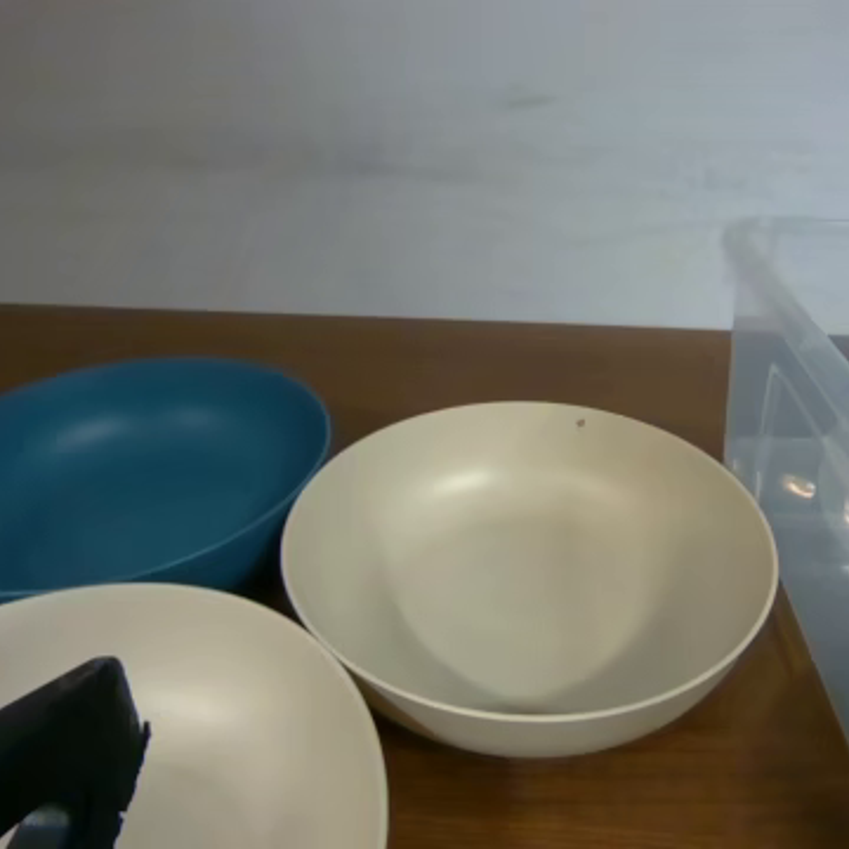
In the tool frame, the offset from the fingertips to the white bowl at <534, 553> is 0.4 inches to the right, 5.8 inches down and 9.3 inches forward.
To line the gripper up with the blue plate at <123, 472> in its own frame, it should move 8.6 inches to the left and 5.5 inches down.
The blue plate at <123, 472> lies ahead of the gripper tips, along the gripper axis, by 11.8 inches.
